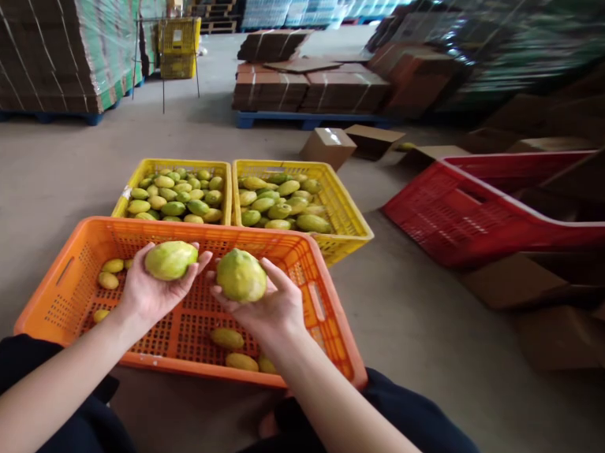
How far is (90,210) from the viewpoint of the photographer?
0.870m

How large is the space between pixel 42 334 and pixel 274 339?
0.479 meters

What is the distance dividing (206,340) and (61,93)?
2.051 metres

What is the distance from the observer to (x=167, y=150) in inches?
55.50

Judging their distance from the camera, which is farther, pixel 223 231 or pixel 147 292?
pixel 223 231

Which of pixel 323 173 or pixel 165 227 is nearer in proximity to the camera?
pixel 165 227

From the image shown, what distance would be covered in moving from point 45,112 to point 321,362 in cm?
229.9

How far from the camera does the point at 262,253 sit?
30.69 inches

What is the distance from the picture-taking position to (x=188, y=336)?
2.165ft

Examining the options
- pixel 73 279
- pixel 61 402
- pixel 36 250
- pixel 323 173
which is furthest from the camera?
pixel 323 173

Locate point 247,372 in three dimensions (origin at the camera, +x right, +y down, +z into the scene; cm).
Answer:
(-7.1, 30.6, 40.9)

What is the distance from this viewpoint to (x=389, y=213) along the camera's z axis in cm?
153.8

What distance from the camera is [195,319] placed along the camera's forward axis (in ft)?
2.300

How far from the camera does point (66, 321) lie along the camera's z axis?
435 mm

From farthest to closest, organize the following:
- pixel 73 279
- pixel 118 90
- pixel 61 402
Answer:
pixel 118 90
pixel 73 279
pixel 61 402

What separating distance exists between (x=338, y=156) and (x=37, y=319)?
1582mm

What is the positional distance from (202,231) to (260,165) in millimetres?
581

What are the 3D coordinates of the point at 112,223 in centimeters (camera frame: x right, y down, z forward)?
(-45.0, -1.3, 54.1)

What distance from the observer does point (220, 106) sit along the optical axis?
2.063 meters

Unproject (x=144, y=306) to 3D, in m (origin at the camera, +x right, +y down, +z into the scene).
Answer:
(-0.153, 0.121, 0.239)

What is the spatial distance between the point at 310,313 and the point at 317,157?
1193 millimetres

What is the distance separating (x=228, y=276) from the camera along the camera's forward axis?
29.2cm

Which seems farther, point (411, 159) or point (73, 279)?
point (411, 159)
